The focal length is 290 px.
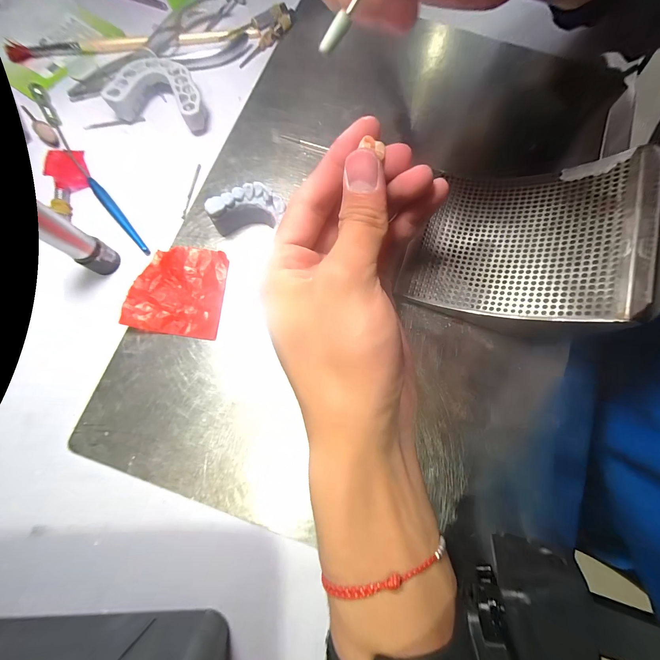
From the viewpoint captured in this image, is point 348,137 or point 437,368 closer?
point 348,137

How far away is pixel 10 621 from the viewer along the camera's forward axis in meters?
0.142

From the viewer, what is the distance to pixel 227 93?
0.227 m

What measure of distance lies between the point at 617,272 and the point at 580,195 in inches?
2.18

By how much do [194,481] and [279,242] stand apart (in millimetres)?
139

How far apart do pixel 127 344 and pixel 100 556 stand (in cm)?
11.5

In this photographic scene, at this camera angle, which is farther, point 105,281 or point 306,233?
point 105,281

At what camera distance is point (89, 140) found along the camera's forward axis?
0.214 m

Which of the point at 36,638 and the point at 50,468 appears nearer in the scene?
the point at 36,638

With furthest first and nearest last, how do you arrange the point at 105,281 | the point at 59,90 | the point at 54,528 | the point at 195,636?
the point at 59,90 > the point at 105,281 > the point at 54,528 > the point at 195,636

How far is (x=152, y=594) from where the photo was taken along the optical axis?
0.487 feet

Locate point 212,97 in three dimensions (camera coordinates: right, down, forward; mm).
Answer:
(-91, -180, 224)

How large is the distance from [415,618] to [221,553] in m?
0.105

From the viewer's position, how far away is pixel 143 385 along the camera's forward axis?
0.569 ft

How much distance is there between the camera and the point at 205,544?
0.158 meters

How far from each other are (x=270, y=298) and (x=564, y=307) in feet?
0.481

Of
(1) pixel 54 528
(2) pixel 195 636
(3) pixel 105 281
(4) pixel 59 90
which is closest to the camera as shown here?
(2) pixel 195 636

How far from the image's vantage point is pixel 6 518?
0.513 ft

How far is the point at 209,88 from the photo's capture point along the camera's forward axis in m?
0.225

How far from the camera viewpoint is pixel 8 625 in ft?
0.460

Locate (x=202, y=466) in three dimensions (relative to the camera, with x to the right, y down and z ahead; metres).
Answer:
(-0.072, 0.077, 0.163)

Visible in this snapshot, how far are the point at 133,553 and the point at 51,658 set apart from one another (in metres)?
0.040

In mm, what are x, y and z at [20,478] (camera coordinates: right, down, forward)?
(-173, 83, 161)
